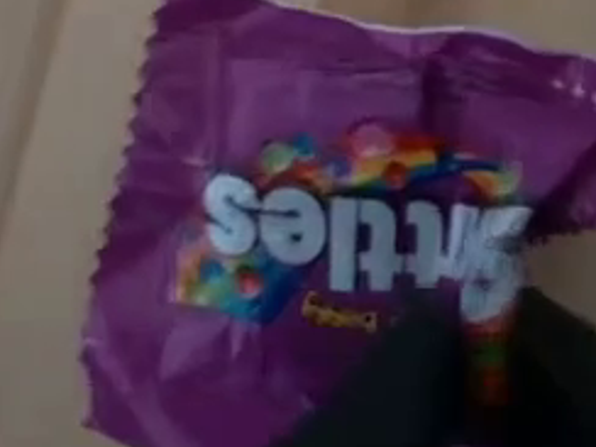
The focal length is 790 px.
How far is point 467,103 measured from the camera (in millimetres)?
97

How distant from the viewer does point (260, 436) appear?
0.105 m

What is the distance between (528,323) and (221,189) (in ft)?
0.140

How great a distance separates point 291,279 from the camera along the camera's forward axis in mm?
102

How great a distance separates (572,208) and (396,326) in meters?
0.027

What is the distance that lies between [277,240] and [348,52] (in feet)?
0.085

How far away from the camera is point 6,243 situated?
0.430 ft

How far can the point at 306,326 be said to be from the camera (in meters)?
0.102

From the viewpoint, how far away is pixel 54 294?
0.128m

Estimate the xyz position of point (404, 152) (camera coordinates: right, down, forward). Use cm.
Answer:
(1.3, -0.9, 9.7)

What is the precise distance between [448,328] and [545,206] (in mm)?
19

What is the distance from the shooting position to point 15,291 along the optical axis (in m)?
0.130

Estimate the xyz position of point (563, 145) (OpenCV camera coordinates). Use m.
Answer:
(0.032, -0.009, 0.093)

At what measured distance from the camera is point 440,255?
0.097 m

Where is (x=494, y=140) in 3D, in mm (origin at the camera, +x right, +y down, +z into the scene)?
(24, -10, 95)

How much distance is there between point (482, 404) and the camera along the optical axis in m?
0.094

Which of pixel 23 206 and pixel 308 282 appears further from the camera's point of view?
pixel 23 206

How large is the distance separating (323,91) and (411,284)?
2.7 centimetres

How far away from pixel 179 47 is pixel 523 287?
0.194 feet
